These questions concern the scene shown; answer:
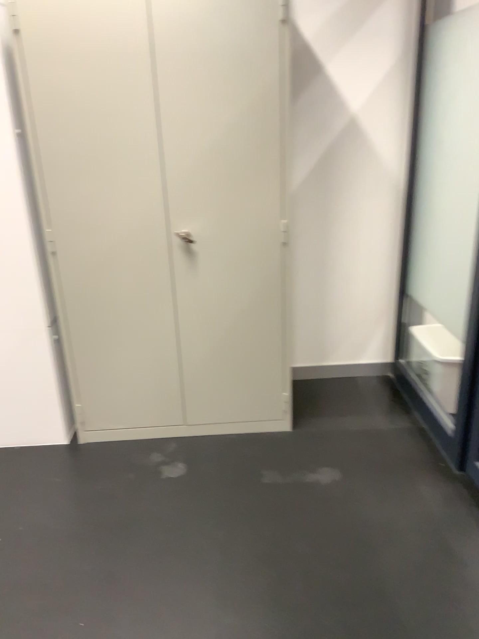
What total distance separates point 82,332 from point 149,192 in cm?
68

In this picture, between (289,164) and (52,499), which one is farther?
(289,164)

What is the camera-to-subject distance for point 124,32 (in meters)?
1.88

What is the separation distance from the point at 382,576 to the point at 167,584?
0.69 metres

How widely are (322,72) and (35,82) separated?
4.17 ft

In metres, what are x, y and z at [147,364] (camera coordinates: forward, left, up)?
(2.36, 0.41, -0.23)

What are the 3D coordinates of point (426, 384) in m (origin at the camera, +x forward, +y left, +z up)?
(2.51, -0.89, -0.34)

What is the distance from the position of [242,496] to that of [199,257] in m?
0.97

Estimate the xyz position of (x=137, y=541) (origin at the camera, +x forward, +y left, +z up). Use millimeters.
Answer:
(1857, 356, -806)

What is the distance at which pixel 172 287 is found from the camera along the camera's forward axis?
2.23 m

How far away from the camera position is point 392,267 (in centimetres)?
280

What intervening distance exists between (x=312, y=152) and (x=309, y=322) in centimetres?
89

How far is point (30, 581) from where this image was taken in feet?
5.62

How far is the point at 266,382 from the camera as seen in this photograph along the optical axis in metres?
2.39

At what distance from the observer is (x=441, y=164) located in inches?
101

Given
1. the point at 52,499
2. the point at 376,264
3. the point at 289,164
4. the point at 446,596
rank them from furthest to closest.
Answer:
the point at 376,264 → the point at 289,164 → the point at 52,499 → the point at 446,596

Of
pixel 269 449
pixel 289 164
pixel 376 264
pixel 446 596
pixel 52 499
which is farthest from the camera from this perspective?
pixel 376 264

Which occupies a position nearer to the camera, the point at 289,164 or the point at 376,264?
the point at 289,164

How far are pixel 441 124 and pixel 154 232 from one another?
4.83ft

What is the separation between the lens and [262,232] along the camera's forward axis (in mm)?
2166

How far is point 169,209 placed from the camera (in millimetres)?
2117

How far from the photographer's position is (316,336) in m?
2.93

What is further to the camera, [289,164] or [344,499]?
[289,164]
